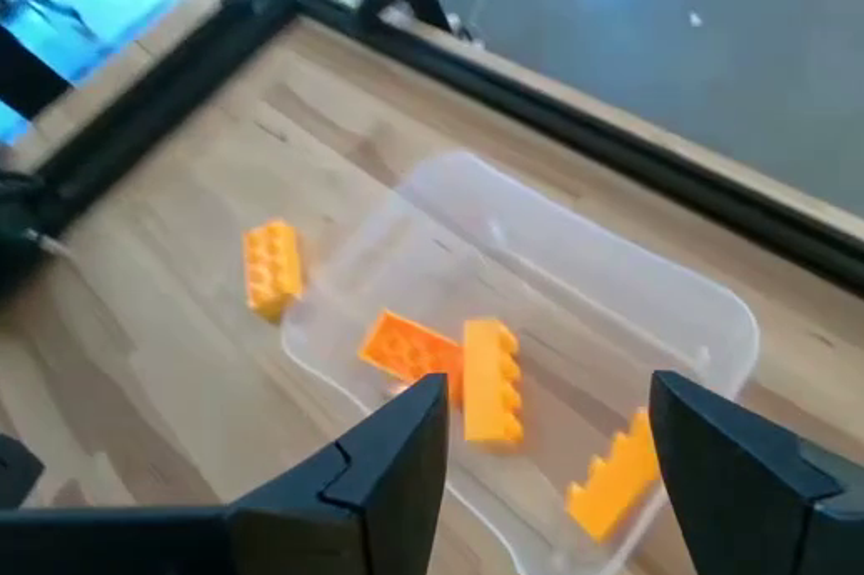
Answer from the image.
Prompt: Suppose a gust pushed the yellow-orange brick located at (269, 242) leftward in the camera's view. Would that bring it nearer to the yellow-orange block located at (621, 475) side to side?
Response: No

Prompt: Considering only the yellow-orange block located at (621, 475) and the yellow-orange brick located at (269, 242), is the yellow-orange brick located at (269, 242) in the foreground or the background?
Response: The background

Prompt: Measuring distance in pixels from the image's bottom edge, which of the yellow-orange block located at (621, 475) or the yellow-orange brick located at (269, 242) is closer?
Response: The yellow-orange block

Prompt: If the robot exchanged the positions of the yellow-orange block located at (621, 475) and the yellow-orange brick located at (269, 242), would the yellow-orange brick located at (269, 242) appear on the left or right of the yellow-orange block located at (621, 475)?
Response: Right

